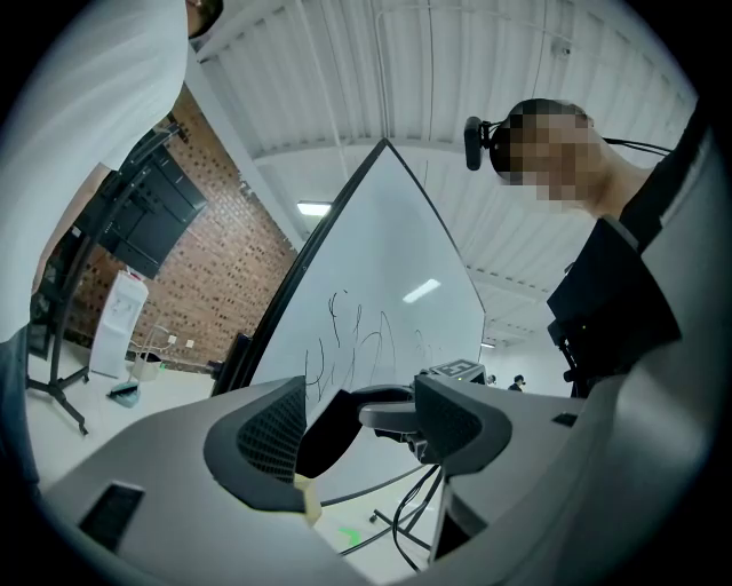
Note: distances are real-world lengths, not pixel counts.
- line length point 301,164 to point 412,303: 215.3 cm
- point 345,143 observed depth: 133.2 cm
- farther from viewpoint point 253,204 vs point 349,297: Point 253,204
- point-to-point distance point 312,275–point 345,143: 175.6 cm
